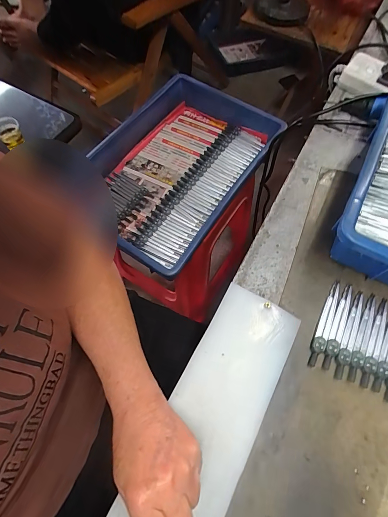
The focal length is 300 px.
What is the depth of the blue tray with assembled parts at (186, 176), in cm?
60.8
